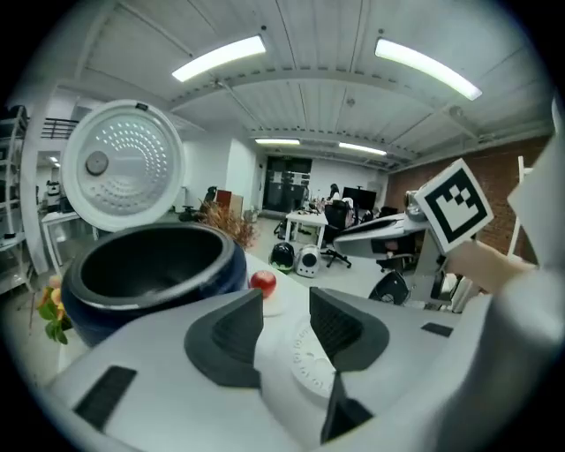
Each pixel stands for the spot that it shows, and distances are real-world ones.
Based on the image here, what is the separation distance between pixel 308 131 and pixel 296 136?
34.6cm

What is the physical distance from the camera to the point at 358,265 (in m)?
2.197

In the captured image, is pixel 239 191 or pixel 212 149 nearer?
pixel 212 149

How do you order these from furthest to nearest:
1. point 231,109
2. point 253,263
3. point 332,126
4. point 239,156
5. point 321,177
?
1. point 321,177
2. point 239,156
3. point 332,126
4. point 231,109
5. point 253,263

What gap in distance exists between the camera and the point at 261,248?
241.9cm

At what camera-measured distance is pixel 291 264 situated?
171.0cm

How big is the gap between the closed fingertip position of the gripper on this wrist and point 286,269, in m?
1.646

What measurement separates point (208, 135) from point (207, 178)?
119.6cm

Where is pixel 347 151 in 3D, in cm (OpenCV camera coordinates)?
(185.7, -220.7, 352.8)

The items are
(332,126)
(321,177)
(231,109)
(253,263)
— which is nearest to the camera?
(253,263)

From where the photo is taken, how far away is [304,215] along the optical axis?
213.3cm

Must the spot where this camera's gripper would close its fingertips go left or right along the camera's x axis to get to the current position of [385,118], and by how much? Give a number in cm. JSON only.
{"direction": "right", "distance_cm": 189.6}

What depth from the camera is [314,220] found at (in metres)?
1.910

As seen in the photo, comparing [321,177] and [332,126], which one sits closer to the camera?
[332,126]

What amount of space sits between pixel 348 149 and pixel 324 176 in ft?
3.946

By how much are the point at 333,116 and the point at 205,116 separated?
2974mm

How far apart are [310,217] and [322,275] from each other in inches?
35.49

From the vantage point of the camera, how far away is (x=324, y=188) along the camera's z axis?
4.496m

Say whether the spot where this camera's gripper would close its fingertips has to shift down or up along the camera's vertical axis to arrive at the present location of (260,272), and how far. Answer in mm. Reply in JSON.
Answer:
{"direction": "down", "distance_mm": 87}

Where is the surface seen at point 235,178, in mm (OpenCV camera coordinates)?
(-1361, -1215, 3327)

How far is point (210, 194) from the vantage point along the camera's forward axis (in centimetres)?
256.3

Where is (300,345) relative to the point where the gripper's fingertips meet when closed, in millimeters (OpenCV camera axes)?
(22, 201, 109)

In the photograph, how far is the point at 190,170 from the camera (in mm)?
3101

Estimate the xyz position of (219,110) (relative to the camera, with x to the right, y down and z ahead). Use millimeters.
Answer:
(-1491, -2538, 2245)

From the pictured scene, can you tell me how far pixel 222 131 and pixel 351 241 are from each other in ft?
12.803

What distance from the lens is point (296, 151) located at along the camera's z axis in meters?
4.211
